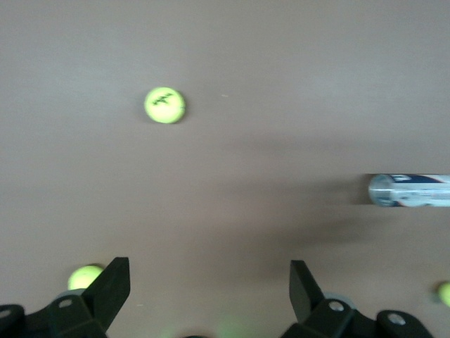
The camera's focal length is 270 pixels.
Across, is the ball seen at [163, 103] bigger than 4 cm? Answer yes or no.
yes

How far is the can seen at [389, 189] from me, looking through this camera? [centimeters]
58.9

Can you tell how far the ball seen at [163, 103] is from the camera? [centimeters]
50.1

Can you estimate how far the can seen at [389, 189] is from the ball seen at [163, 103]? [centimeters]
50.6

